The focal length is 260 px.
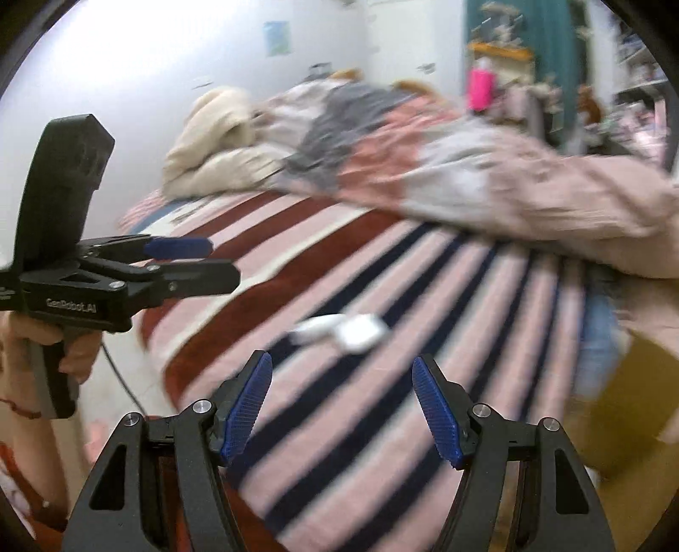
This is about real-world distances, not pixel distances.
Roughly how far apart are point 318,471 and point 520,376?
0.814 ft

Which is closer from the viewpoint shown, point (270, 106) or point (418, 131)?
point (418, 131)

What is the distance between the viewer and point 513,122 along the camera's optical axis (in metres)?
1.618

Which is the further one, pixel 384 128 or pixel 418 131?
pixel 384 128

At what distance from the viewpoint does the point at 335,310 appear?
0.344 meters

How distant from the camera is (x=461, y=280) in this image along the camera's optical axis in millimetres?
366

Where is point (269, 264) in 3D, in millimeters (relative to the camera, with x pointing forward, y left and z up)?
(419, 115, 43)

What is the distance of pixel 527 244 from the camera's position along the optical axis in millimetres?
410

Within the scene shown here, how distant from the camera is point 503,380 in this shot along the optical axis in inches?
9.66

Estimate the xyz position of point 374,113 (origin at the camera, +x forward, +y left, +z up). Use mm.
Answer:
(561, -91, 456)

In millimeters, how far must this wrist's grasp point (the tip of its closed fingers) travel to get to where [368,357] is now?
172

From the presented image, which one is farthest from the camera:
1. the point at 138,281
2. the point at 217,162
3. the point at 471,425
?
the point at 217,162

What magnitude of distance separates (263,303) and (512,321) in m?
0.350

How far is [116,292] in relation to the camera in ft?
0.288

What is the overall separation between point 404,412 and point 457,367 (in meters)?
0.082

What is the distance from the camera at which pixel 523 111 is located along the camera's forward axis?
1411 millimetres

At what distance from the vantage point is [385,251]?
0.426 m

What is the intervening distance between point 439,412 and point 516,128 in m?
2.695

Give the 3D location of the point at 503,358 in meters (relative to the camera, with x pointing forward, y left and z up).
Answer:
(0.265, -0.199, -0.083)

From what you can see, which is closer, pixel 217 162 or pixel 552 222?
pixel 552 222

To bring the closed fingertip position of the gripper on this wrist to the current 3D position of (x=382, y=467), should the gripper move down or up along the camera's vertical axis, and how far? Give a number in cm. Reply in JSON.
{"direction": "down", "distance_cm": 12.9}

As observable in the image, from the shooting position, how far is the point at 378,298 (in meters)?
0.354

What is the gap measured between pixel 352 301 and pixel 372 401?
0.464ft

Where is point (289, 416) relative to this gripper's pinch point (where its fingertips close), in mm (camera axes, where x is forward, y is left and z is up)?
(118, 53, -95)

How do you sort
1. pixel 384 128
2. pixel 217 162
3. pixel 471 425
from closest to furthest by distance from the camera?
1. pixel 471 425
2. pixel 384 128
3. pixel 217 162

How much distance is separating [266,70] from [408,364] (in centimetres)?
264.9

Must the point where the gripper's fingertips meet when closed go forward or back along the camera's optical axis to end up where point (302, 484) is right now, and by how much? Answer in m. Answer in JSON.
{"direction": "forward", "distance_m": 0.064}
